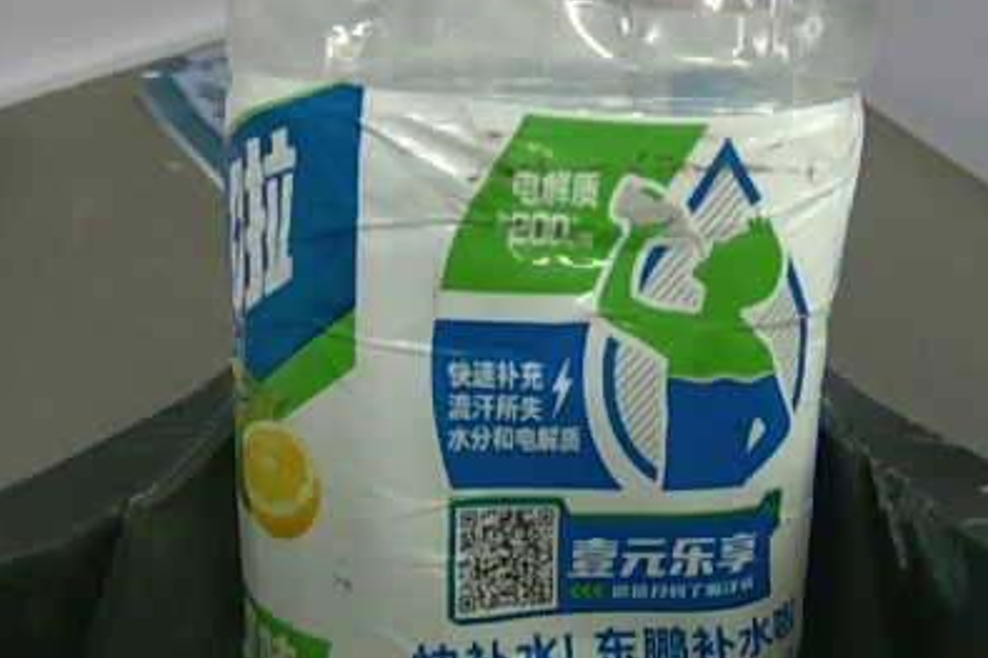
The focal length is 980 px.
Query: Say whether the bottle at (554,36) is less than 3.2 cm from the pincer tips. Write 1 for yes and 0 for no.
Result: 0
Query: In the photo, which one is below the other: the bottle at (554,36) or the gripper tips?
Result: the gripper tips
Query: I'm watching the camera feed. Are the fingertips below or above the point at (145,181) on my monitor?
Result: below
